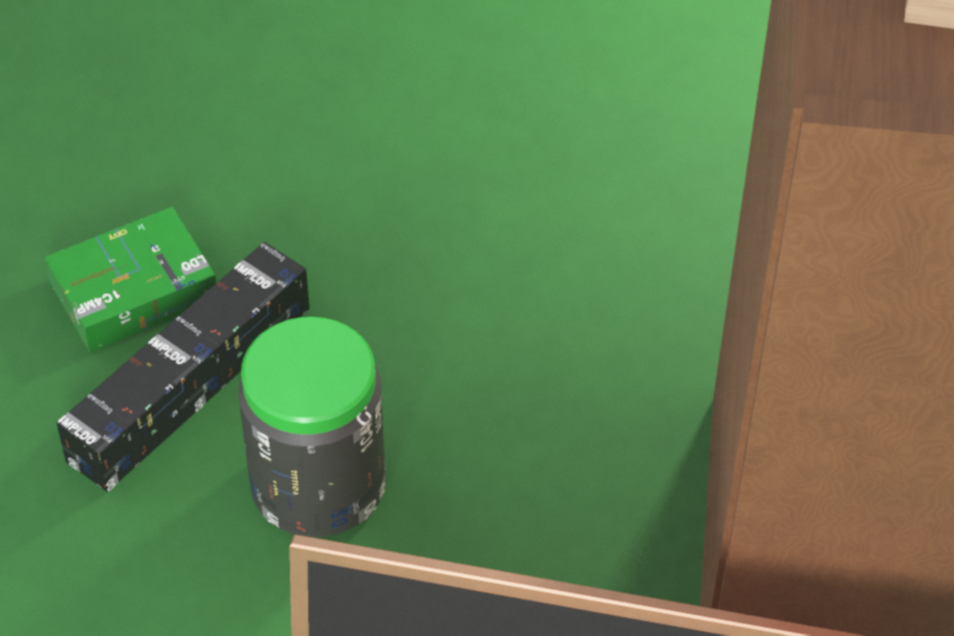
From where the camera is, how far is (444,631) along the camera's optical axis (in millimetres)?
1119

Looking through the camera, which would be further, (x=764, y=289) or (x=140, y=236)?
(x=140, y=236)

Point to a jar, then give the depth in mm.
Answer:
(313, 426), 1259 mm

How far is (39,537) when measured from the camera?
1346 mm

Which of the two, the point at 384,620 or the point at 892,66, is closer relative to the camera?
the point at 892,66

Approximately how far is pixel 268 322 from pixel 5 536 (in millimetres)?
211

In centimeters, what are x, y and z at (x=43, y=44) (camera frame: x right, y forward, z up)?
(-30.9, 160.7, 19.5)

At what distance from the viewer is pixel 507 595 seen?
43.06 inches

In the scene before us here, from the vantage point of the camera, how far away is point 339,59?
159.9 cm

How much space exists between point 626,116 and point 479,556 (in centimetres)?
37.6

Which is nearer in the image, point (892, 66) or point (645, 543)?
point (892, 66)

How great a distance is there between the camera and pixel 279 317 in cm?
142.8

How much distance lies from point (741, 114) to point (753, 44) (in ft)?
0.23

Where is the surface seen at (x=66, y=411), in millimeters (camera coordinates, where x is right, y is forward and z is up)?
(-256, 1404, -59)

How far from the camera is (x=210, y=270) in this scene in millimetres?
1441

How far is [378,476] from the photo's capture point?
1.33 metres

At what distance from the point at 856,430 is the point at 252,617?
0.43 m

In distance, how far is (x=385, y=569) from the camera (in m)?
1.10
